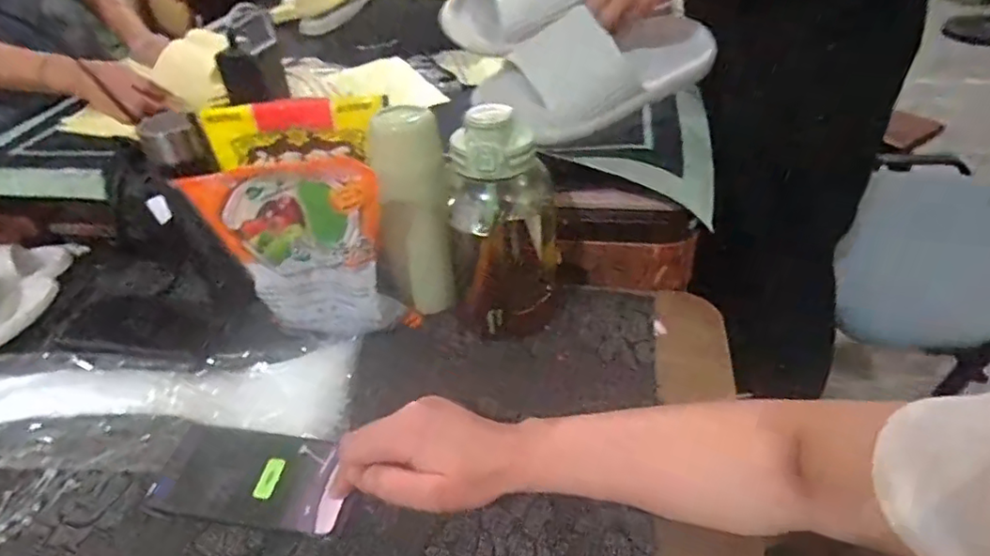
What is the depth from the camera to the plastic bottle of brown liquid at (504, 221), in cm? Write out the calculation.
Edge pixels: (494, 104), (509, 337)
Real size across the view ≈ 22.1 cm
Size in pixels = √((509 - 494)² + (337 - 104)²) = 233 px
Focal length ≈ 600 px
Distance from the camera = focal length · real size / size in pixels = 600 · 22.1 / 233 = 56.9 cm
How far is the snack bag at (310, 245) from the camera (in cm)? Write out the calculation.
Edge pixels: (171, 182), (420, 323)
Real size across the view ≈ 26.3 cm
Size in pixels = √((420 - 171)² + (323 - 182)²) = 286 px
Distance from the camera = focal length · real size / size in pixels = 600 · 26.3 / 286 = 55.2 cm
